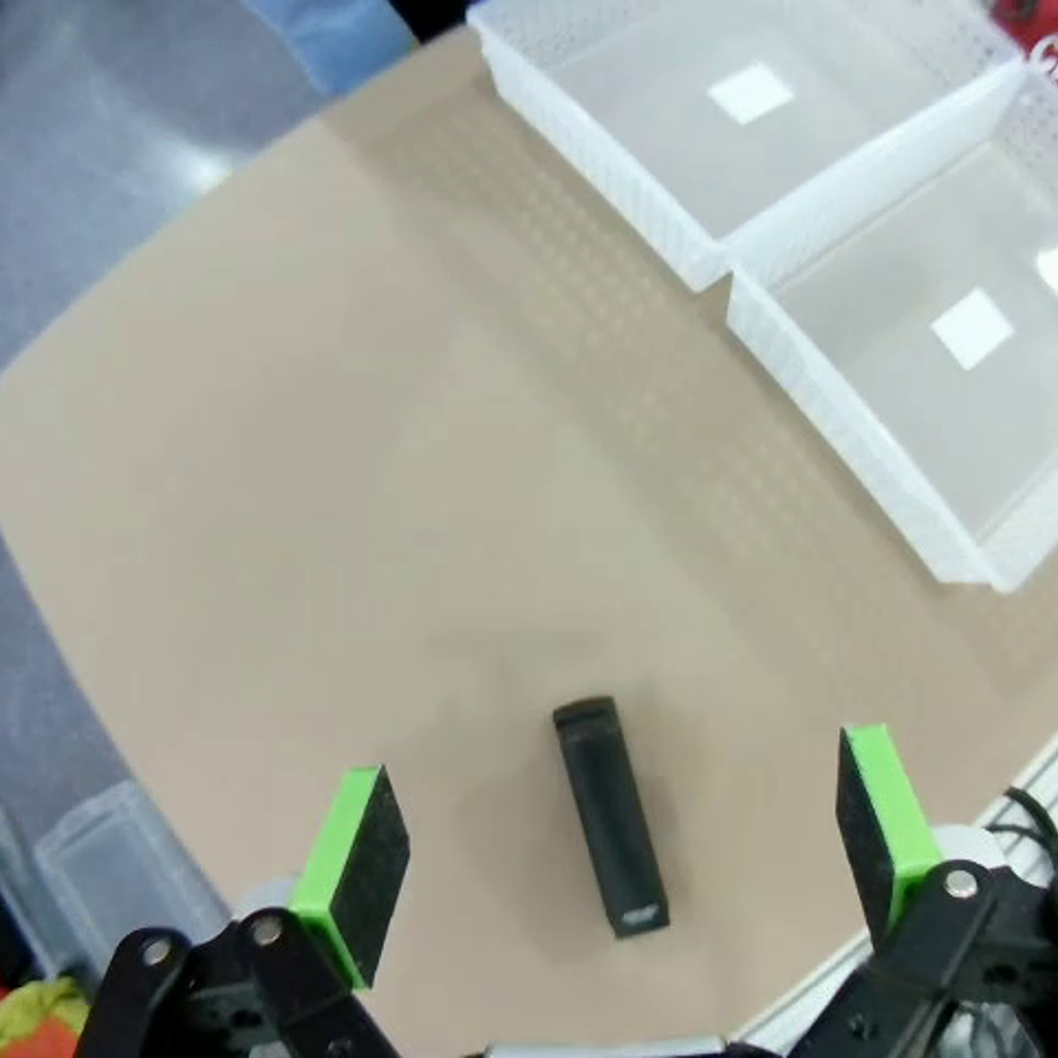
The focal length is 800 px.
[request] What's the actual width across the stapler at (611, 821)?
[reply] 0.03m
